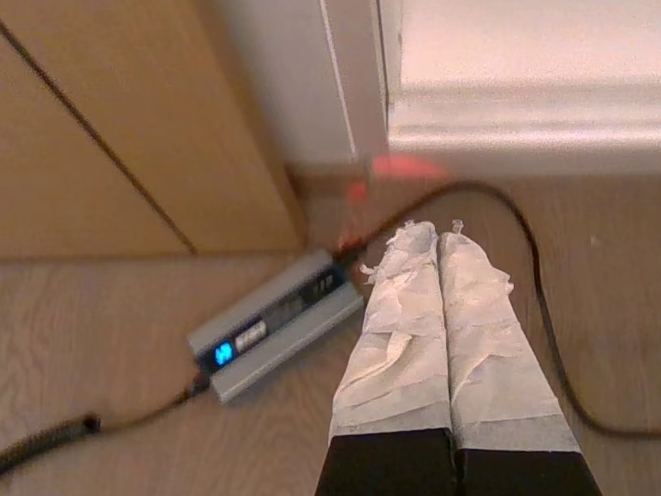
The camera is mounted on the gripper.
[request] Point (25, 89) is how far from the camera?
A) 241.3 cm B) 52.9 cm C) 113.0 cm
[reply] B) 52.9 cm
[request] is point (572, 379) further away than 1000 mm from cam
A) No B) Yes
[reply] A) No
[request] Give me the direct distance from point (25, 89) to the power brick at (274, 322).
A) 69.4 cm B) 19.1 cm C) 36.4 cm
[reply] C) 36.4 cm
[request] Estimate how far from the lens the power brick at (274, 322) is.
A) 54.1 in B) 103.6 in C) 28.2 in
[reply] C) 28.2 in
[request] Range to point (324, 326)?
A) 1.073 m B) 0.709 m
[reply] B) 0.709 m
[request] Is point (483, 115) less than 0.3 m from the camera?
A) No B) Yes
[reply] A) No
